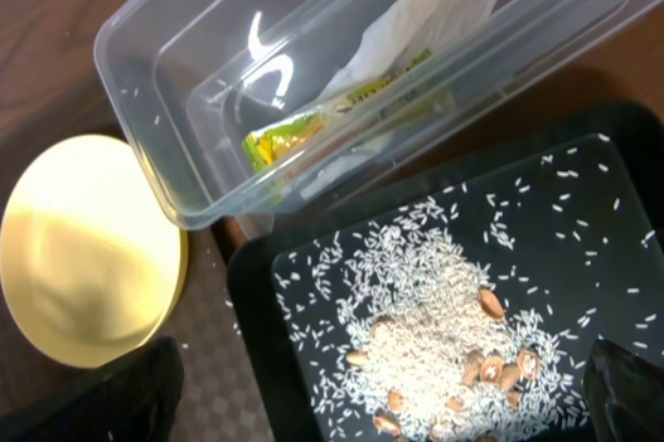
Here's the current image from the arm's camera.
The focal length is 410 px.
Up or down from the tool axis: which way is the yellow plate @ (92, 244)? down
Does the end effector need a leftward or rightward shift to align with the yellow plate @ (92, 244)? left
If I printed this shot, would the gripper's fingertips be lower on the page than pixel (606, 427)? no
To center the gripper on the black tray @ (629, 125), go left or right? right
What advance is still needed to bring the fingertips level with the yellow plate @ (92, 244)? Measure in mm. about 233 mm
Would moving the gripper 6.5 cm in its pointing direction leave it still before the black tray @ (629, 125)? yes
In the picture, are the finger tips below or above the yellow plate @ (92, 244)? below
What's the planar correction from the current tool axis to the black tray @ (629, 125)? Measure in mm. right 138 mm, up 28 mm
